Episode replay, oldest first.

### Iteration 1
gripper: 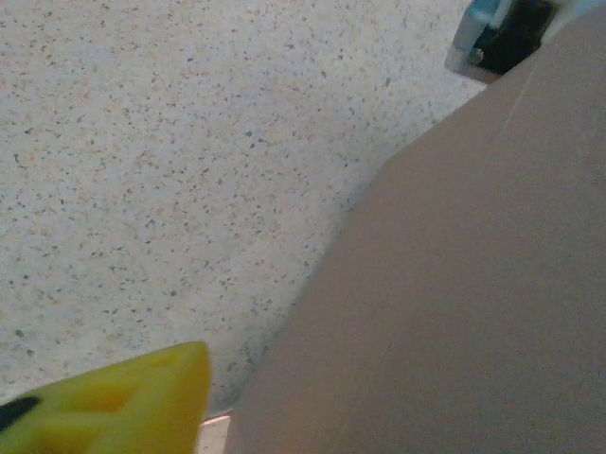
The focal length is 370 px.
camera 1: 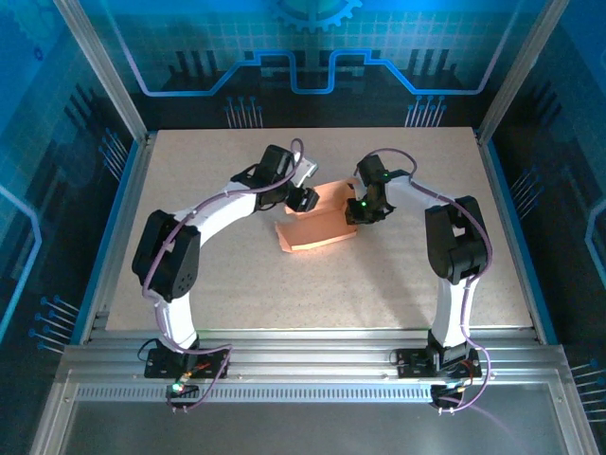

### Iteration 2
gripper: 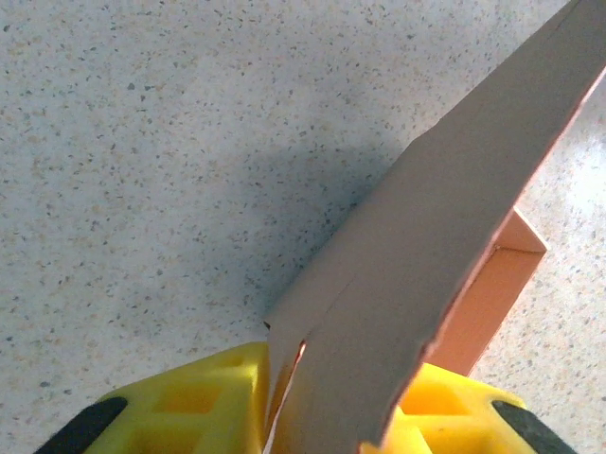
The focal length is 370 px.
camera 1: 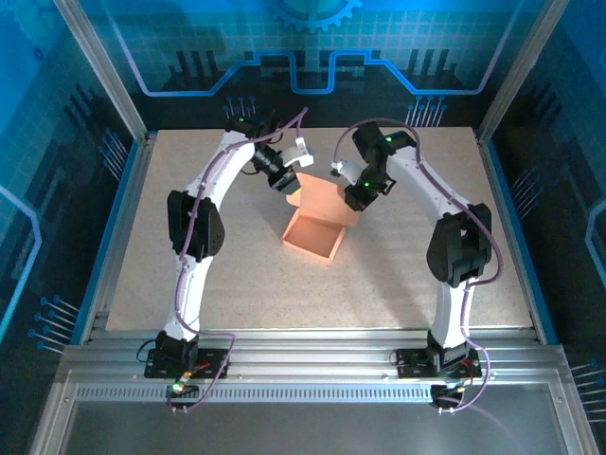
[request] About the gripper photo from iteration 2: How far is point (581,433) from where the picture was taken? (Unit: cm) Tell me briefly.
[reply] 26.8 cm or so.
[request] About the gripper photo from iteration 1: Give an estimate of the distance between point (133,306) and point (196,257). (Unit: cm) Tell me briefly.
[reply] Somewhere around 4.3 cm.
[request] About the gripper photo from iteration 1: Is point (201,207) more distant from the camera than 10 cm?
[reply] yes
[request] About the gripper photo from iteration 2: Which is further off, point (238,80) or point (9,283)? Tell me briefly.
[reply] Point (238,80), by depth.
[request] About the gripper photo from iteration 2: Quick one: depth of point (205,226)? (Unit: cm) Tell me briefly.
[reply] Maybe 21.8 cm.
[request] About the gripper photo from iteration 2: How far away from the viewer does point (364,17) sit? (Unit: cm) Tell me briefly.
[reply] About 25.7 cm from the camera.
